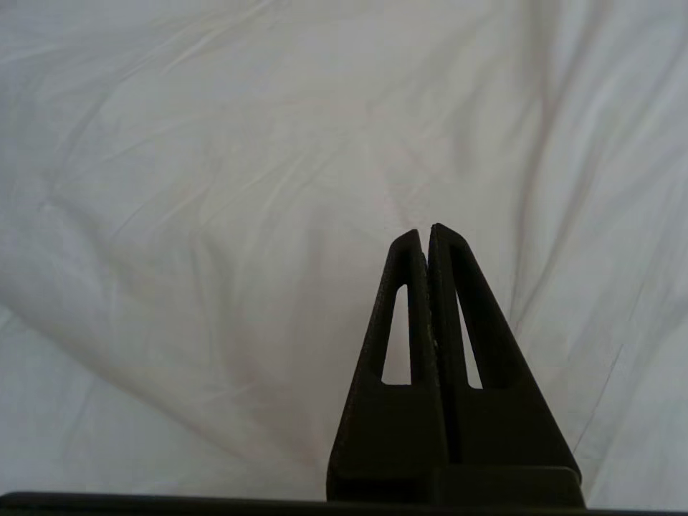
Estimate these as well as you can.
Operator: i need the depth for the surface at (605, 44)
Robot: Approximately 19.5 cm.
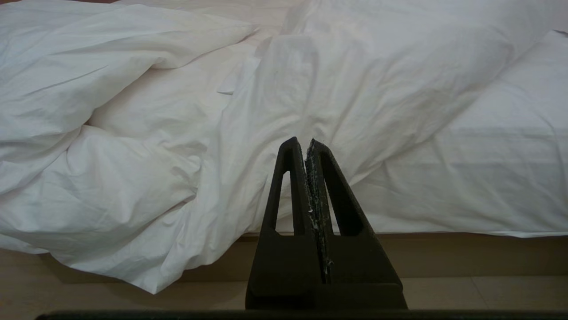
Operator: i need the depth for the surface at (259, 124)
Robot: Approximately 41.9 cm.
